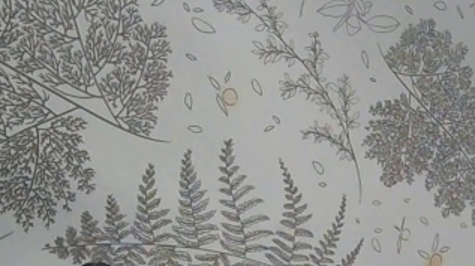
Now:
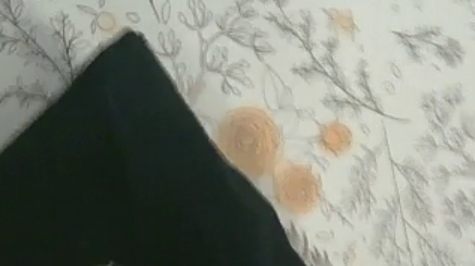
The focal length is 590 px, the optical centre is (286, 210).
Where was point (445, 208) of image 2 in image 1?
out of view
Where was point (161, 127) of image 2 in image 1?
out of view
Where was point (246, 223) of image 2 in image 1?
out of view
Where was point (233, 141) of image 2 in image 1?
out of view
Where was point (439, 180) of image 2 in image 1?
out of view
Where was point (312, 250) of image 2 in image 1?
out of view
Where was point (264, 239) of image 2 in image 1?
out of view
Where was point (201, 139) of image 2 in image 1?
out of view
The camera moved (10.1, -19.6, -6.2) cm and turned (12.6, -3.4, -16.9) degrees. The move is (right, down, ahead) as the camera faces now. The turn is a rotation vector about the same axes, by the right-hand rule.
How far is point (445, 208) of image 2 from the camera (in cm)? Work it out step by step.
Match in image 1: out of view, so can't triangulate
Depth by eye ≈ 39.1 cm
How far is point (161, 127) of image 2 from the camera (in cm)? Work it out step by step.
Match in image 1: out of view, so can't triangulate
Depth by eye ≈ 30.2 cm
